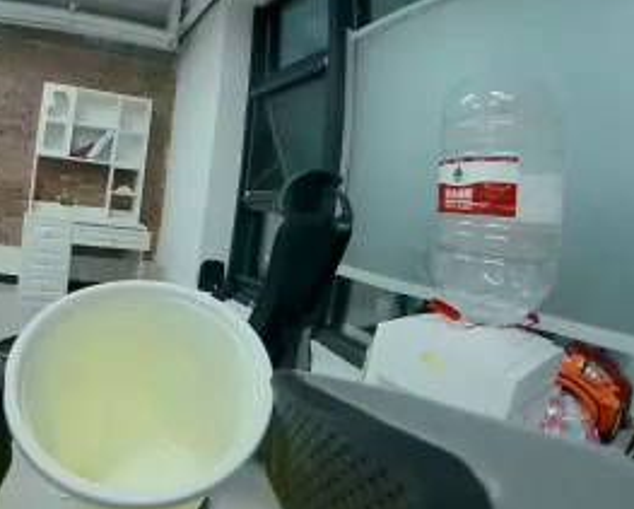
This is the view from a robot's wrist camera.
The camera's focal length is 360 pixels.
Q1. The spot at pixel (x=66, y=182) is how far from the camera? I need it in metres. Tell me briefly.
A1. Roughly 2.47 m.

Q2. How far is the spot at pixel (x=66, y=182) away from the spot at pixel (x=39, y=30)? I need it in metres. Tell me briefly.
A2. Roughly 1.42 m.

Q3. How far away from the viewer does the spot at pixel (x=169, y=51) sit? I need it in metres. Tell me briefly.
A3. The camera is 2.91 m from the spot at pixel (x=169, y=51).

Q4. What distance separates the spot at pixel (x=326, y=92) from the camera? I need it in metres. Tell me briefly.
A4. It's 1.86 m away.

